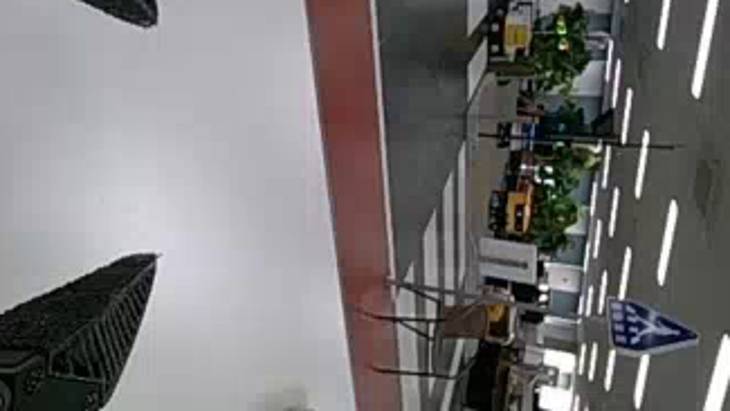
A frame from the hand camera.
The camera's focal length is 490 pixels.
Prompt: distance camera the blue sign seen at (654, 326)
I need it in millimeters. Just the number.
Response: 3118

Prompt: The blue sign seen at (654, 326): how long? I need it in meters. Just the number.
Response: 0.529

